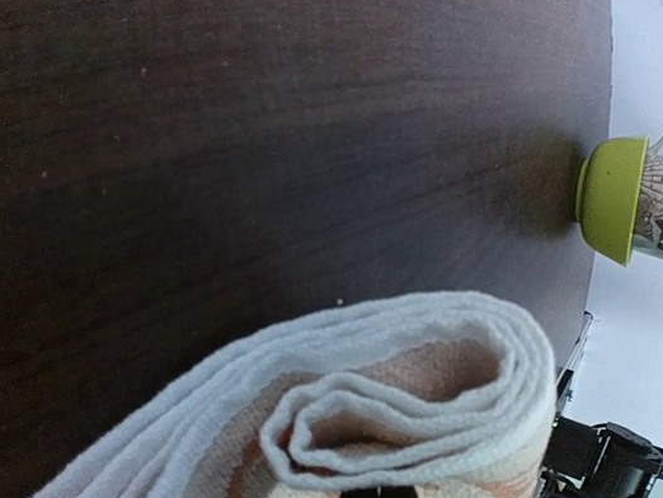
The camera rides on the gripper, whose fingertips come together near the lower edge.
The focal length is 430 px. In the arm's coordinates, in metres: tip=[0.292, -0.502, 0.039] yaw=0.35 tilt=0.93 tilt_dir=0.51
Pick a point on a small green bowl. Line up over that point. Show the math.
Small green bowl: pixel (610, 178)
Spot straight below the gripper: (295, 434)
Offset right in the image: about 0.273 m
Offset up in the image: about 0.055 m
Image right, in the arm's axes = (cos(yaw), sin(yaw)) = (cos(0.35), sin(0.35)) = (0.939, 0.343)
Image up, in the arm's axes = (-sin(yaw), cos(yaw)) = (-0.343, 0.939)
Move = offset right * image right + offset up * image up = 0.273 * (0.939, 0.343) + 0.055 * (-0.343, 0.939) = (0.237, 0.145) m
Target = tip + move = (0.292, -0.502) + (0.237, 0.145) = (0.529, -0.357) m
Distance to move = sqrt(0.237^2 + 0.145^2) = 0.278 m
Lined up already (within 0.02 m)? 0.278 >= 0.02, so no
